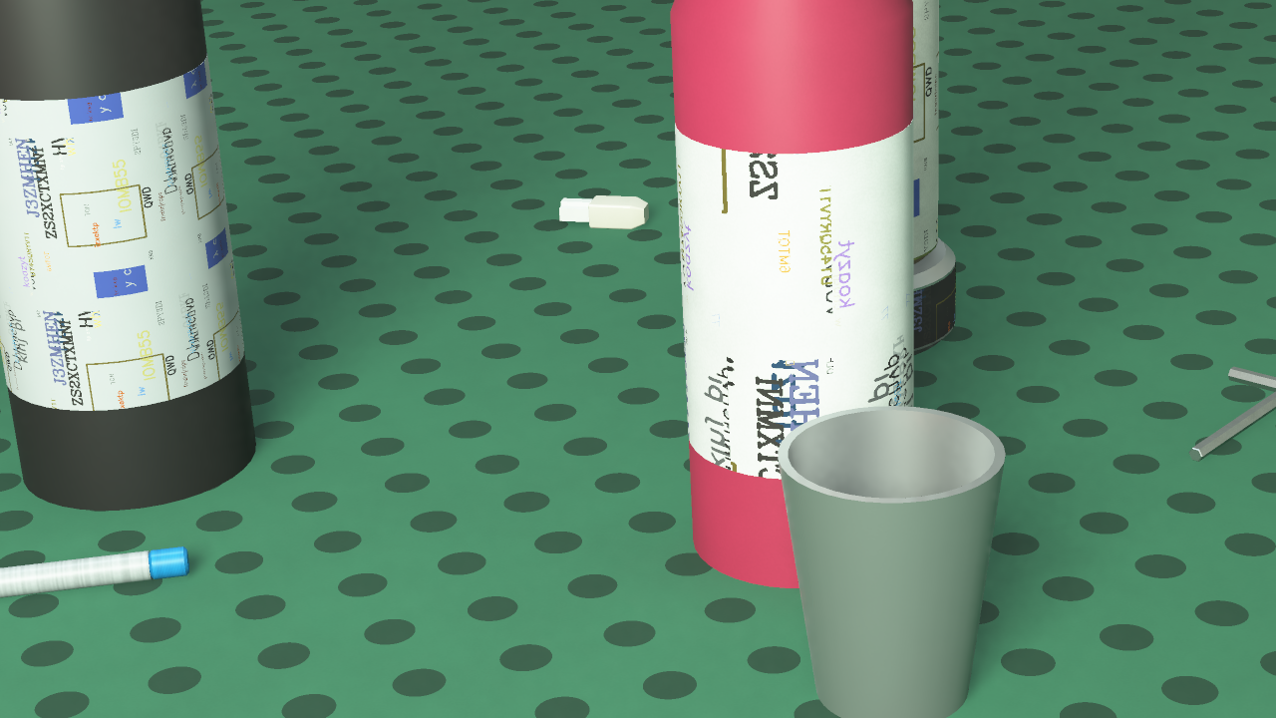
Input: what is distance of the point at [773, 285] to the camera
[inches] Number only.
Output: 27.8
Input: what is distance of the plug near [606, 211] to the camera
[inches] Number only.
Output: 42.5
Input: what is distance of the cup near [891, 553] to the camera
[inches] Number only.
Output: 25.0
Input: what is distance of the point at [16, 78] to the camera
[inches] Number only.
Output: 30.1
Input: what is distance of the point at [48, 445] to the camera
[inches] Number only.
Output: 32.4
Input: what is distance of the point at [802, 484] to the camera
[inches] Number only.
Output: 25.2
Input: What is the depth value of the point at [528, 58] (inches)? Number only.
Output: 54.1
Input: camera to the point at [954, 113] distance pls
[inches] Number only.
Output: 48.4
